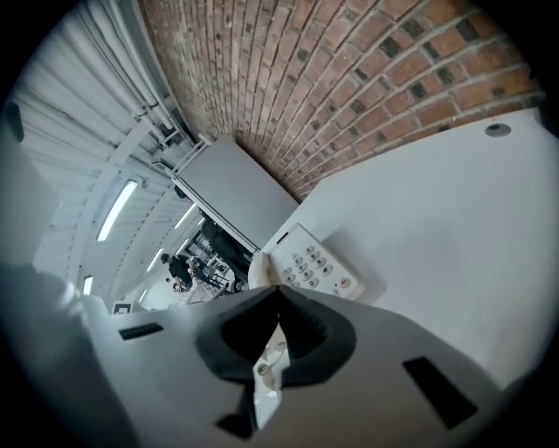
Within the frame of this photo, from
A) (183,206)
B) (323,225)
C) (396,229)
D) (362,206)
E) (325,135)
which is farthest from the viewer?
(183,206)

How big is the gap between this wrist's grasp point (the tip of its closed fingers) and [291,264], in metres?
0.133

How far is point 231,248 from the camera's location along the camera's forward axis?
1243mm

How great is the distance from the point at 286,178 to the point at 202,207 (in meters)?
0.662

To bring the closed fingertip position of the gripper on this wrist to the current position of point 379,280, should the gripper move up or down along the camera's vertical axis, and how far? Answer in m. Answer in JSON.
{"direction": "down", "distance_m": 0.023}

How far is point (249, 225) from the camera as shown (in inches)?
37.50

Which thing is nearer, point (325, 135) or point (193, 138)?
point (325, 135)

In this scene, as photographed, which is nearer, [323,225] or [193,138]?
[323,225]

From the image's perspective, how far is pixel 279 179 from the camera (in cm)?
110.9

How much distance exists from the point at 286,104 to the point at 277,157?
1.336 feet

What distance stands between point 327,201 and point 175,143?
239.0cm

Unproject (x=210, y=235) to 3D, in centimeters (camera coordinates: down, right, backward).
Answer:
(12.1, -63.0, -112.2)

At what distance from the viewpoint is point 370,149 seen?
14.39 inches

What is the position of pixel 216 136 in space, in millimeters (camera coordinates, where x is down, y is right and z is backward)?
(-938, -690, -1219)

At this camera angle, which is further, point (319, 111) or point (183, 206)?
point (183, 206)

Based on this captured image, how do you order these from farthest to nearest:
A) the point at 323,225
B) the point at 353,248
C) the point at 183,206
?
the point at 183,206 → the point at 323,225 → the point at 353,248

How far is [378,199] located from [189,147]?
2.745m

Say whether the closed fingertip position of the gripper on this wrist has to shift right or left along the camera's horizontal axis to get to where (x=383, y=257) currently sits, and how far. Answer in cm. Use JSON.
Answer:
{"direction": "right", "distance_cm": 15.7}

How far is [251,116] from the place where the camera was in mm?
626

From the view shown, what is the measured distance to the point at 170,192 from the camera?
280.1 centimetres

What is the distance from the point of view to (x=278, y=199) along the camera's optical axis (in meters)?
1.008

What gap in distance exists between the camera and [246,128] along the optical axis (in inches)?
29.76

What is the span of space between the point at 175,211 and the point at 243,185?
161.70 inches

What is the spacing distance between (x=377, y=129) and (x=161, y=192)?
12.670 feet

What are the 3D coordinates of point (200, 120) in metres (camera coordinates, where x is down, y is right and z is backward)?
(-1.097, -0.844, -1.081)

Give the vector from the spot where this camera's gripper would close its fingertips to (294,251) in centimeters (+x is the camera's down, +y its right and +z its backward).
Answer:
(0.3, 3.7, -14.4)

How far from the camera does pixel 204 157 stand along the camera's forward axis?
84.3cm
